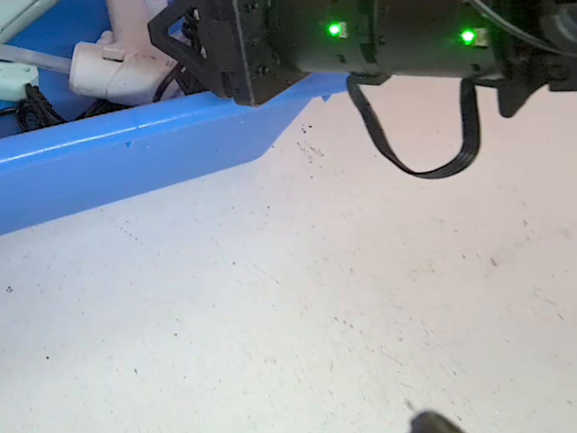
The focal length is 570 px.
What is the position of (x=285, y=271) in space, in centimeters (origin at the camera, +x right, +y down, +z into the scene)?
(-0.8, 3.6, 44.5)

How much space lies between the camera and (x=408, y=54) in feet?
0.903

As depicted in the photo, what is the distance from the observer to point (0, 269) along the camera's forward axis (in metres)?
0.348

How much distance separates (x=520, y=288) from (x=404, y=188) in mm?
109

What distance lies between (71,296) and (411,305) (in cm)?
25.4

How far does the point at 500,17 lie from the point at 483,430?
286 millimetres

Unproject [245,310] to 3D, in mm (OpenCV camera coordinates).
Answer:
(-34, 60, 414)

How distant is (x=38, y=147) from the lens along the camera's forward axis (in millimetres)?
263

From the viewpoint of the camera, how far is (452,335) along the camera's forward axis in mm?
478

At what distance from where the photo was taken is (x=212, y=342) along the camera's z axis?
0.392 metres

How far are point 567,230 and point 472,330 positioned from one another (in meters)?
0.164

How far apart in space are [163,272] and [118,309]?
43 mm

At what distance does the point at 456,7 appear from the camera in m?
0.260

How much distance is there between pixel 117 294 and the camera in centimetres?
37.7

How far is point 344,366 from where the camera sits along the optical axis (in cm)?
42.6

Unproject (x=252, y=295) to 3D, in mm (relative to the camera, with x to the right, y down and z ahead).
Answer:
(-30, 51, 423)

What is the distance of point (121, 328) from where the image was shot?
36.8 centimetres

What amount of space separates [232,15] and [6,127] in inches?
8.59
